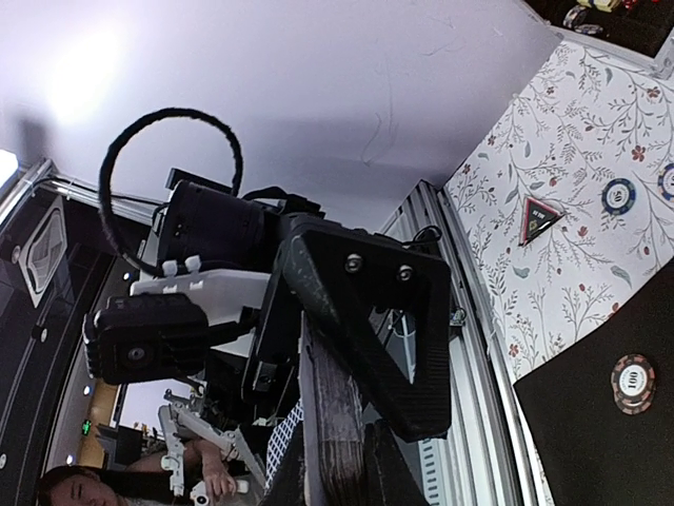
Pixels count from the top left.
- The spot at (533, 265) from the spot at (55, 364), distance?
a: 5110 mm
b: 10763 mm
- a
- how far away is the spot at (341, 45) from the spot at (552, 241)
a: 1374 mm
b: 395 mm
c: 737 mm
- b
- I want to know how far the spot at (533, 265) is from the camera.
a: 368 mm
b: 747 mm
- a
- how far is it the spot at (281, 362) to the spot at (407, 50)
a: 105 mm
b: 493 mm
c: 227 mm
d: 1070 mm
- b
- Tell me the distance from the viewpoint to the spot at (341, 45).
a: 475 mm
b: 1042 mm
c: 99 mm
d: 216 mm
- a
